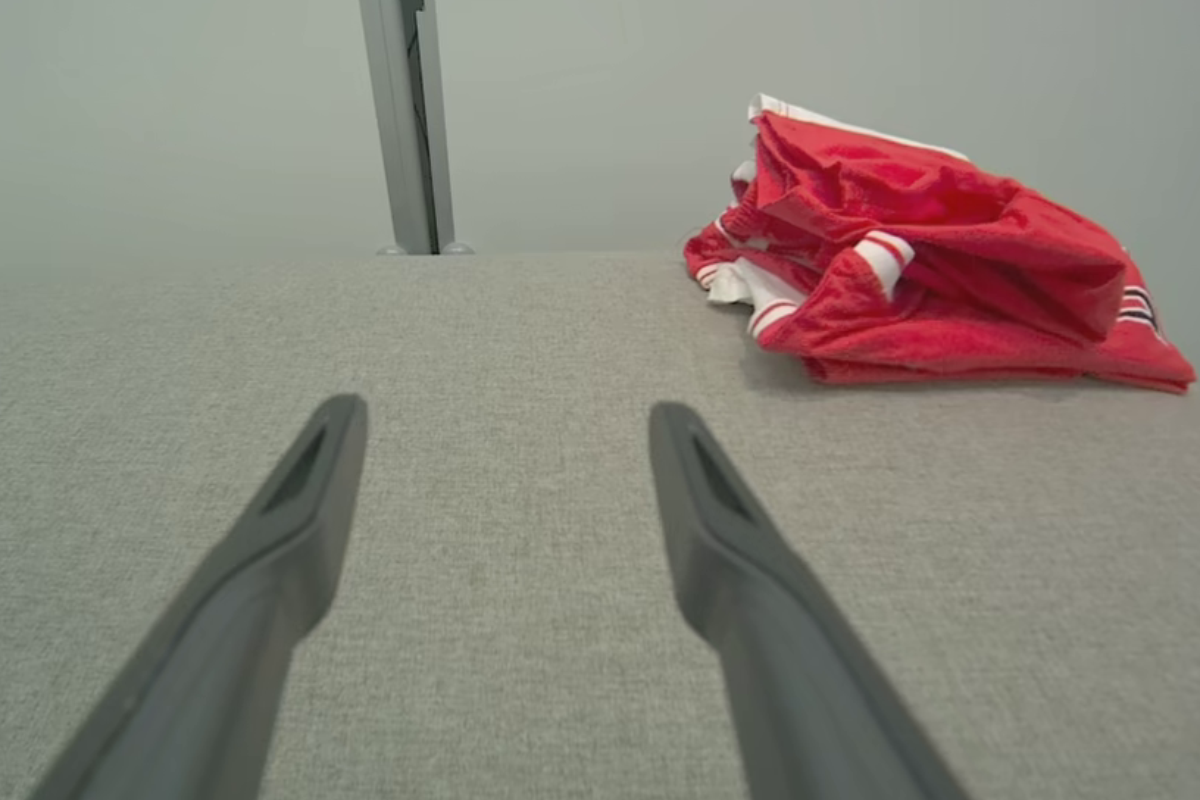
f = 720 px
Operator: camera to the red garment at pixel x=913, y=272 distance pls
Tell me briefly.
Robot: The camera is separated from the red garment at pixel x=913, y=272 by 31.3 cm.
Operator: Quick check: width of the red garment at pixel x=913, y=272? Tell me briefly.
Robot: To grasp the red garment at pixel x=913, y=272, the gripper must open about 9.5 cm.
